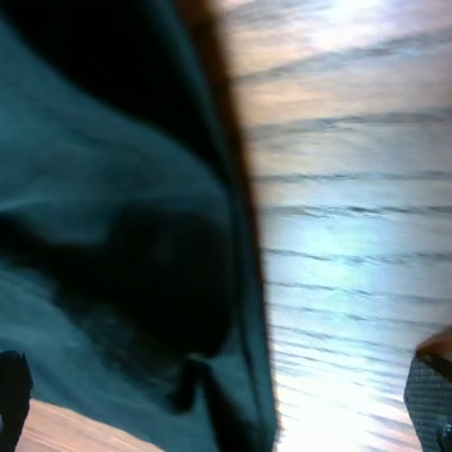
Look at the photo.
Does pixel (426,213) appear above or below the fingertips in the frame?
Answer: above
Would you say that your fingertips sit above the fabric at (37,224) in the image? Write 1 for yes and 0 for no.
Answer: 0
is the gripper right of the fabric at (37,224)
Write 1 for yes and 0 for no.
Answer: 1
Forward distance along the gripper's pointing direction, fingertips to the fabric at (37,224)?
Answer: 4.1 centimeters
